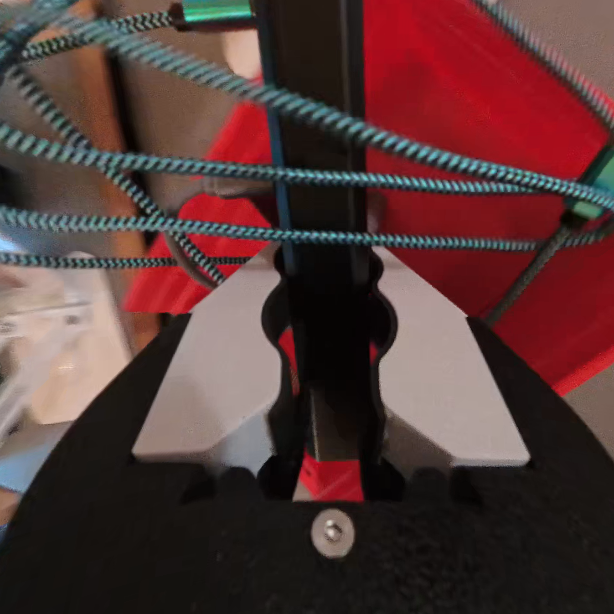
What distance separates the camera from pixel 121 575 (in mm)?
50

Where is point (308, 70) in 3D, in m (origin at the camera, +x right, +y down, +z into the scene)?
(0.001, -0.051, 0.075)

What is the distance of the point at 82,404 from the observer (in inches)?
17.30

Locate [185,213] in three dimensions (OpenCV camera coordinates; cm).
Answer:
(-7.8, -6.3, 24.1)

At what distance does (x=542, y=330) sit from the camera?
186 millimetres

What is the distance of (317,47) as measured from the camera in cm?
7.3

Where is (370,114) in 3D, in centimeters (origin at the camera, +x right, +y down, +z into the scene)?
(4.9, -14.6, 26.2)

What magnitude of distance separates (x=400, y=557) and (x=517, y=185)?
88mm

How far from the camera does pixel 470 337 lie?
86 millimetres

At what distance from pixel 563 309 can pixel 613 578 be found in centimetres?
16.4

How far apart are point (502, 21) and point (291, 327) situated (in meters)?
0.14

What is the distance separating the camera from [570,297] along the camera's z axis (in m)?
0.18

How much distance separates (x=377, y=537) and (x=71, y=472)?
5.0 centimetres

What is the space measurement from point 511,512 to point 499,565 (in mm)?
11

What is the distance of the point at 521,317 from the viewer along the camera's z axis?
0.685 ft

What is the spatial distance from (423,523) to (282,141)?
0.08 m

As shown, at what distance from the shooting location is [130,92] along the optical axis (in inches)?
14.94

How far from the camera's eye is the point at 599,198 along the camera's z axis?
93 mm
